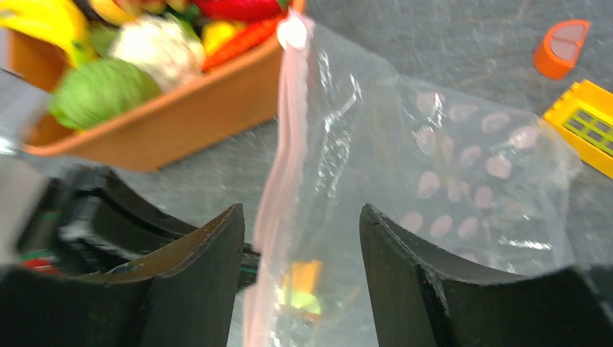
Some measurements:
Prompt: in the photo, does the orange oval tub at <226, 103> have to go down or up to get to the yellow banana at <50, 19>? Return JSON.
Response: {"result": "up"}

Prompt: For a robot that picked up the orange oval tub at <226, 103>, which way would it carry it to reach the yellow banana at <50, 19>, left or right in the frame? Return JSON.
Response: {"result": "left"}

Prompt: i'm wondering: would 0.4 m forward leave the fingertips short of the orange oval tub at <226, 103>? Return JSON.
Response: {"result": false}

Prompt: Does moving the gripper forward 0.2 m result in the fingertips stopping short of the yellow banana at <50, 19>? Return JSON.
Response: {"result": true}

